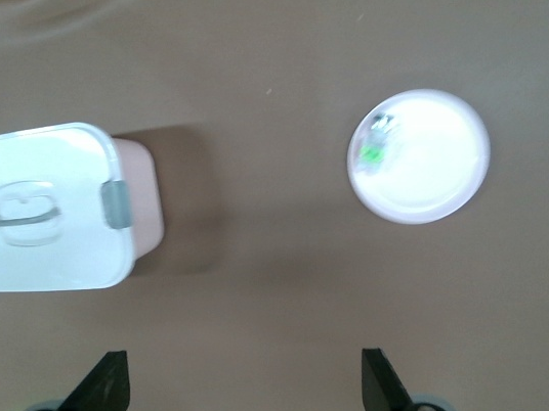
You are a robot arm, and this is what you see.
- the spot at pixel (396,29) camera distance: 55.9 centimetres
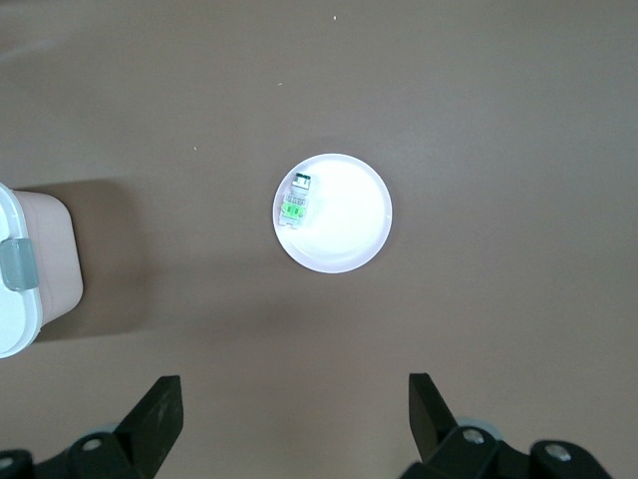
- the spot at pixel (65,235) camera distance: 59.2 centimetres
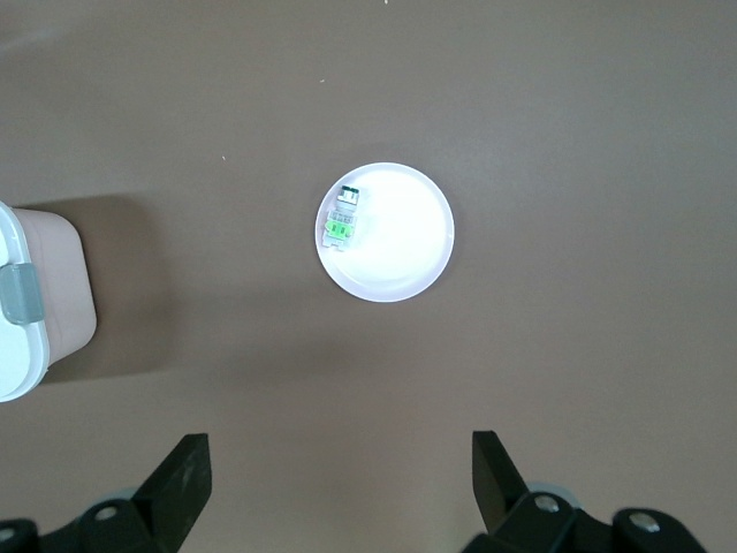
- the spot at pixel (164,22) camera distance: 58.1 centimetres
